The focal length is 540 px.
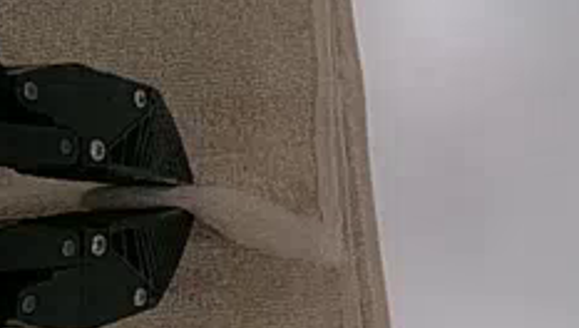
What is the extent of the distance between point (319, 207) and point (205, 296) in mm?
64

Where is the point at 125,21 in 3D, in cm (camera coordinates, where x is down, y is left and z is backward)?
(-6.4, 7.3, -26.2)

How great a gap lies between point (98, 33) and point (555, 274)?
27.1 cm

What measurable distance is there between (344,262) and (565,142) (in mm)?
181

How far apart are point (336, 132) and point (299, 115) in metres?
0.02

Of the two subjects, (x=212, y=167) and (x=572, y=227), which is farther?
(x=572, y=227)

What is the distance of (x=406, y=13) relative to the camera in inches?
12.52

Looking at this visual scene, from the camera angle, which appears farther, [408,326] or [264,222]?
[408,326]

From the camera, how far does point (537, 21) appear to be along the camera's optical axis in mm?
352

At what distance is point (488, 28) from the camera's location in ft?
1.10

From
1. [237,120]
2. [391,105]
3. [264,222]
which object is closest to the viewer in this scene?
[264,222]

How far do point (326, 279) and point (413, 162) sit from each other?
0.09 meters

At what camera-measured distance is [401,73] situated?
304mm

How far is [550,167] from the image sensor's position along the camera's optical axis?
1.042 ft

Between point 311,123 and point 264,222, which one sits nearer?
point 264,222

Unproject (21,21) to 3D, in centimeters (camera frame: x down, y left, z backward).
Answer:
(-6.0, 11.2, -25.1)

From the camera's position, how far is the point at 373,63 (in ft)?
0.98

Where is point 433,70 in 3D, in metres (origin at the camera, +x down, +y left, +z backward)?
(-0.055, -0.085, -0.312)

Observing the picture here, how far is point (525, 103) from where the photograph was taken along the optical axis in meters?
0.33

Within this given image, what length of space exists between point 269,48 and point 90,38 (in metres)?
0.08

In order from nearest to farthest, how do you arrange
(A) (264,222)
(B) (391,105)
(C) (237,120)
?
(A) (264,222) → (C) (237,120) → (B) (391,105)

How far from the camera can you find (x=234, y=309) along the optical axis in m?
0.23

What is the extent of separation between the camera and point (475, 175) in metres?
0.30
